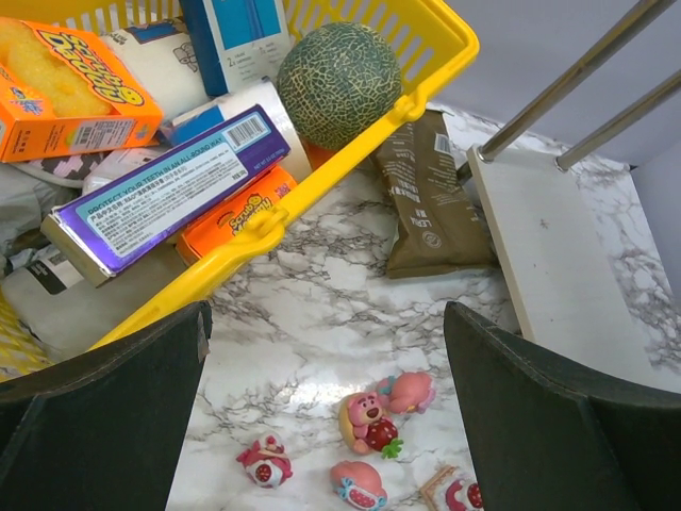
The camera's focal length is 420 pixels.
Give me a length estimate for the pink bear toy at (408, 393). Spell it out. six centimetres
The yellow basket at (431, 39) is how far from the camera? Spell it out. forty centimetres
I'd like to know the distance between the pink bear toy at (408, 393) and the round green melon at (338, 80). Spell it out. thirty-one centimetres
